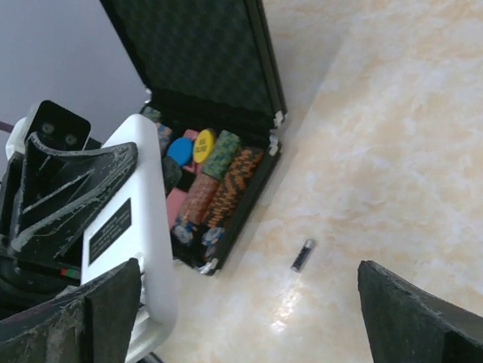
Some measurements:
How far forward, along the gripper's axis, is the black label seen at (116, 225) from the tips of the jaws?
31 mm

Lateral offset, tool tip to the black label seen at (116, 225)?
62 mm left

